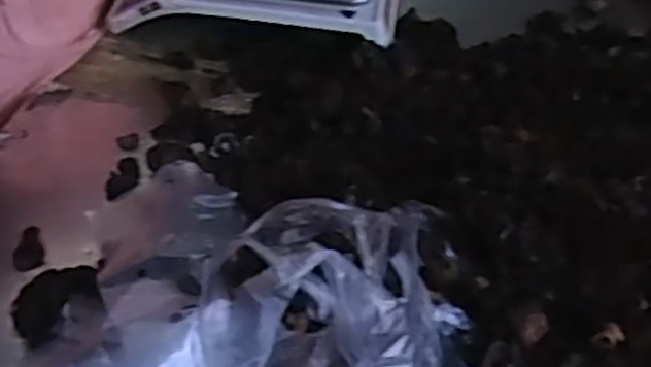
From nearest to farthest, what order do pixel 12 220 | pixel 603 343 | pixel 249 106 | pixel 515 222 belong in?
pixel 603 343, pixel 515 222, pixel 12 220, pixel 249 106

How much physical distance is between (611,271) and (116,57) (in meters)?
0.63

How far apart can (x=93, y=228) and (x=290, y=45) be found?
32.4cm

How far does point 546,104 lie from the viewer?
80.0 cm

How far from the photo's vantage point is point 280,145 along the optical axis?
81.7 centimetres

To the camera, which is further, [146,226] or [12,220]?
[12,220]

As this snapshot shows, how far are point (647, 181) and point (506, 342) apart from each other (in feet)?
0.60

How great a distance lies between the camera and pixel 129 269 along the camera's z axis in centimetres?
67.9

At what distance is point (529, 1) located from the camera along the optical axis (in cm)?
106.6

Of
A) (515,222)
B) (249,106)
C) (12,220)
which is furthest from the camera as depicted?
(249,106)

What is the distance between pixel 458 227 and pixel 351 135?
16.0cm

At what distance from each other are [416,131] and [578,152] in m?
0.15

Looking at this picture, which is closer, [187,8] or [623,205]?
[623,205]

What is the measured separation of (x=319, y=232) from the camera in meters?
0.66

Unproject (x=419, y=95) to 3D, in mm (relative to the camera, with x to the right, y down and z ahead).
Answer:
(97, -91, 831)

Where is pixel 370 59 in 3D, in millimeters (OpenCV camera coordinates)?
(49, -136, 880)

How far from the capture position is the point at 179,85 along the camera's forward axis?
3.025ft

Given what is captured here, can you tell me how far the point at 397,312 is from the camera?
55.2cm

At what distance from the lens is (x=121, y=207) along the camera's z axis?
783 mm

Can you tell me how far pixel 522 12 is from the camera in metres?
1.04

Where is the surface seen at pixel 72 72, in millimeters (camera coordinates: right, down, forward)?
(-304, -133, 957)

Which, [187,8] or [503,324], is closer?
[503,324]
